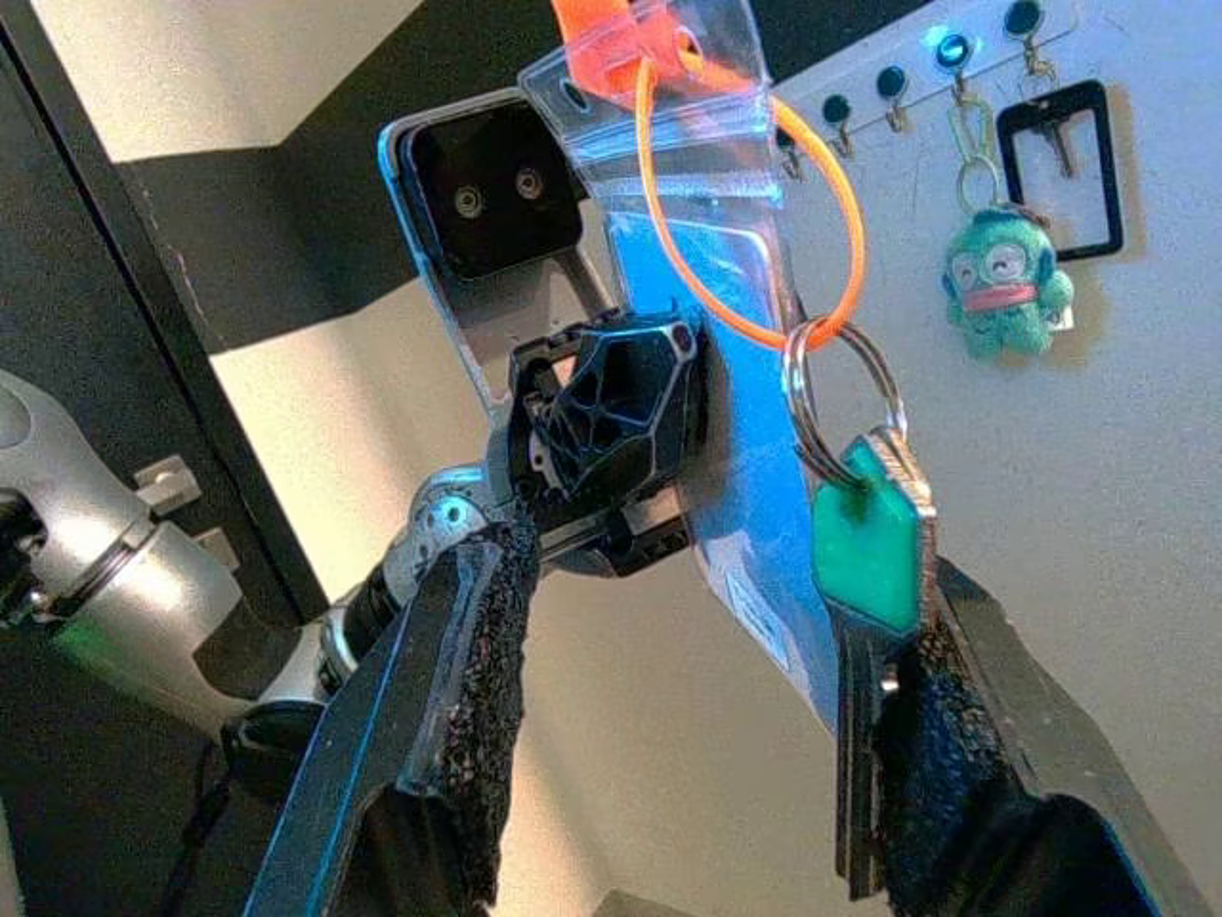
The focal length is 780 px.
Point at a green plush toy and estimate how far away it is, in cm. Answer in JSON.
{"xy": [995, 283], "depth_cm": 48.1}
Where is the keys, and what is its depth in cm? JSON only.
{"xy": [869, 575], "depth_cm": 7.9}
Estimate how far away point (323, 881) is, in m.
0.061
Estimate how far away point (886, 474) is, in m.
0.076
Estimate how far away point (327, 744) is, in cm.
7.4
